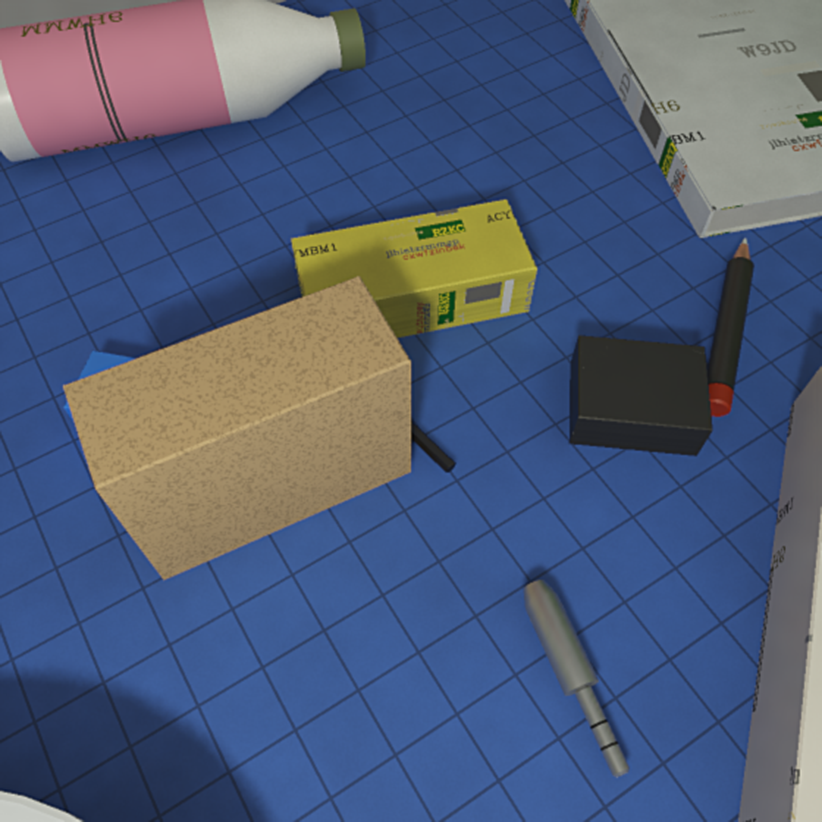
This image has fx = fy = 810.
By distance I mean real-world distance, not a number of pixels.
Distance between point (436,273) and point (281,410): 12.4 cm
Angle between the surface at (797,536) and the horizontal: 90°
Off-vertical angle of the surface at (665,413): 90°
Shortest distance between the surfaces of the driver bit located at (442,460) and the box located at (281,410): 0.4 cm
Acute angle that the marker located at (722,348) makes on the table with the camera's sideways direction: 71°
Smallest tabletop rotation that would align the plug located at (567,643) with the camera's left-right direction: 70°
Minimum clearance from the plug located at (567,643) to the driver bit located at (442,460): 5.8 cm
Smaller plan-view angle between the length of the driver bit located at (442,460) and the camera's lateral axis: 48°
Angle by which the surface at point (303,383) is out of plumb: 90°
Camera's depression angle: 59°
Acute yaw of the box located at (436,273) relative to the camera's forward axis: 76°
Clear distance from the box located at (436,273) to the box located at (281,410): 2.8 cm
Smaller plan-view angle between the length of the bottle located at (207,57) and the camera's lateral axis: 15°
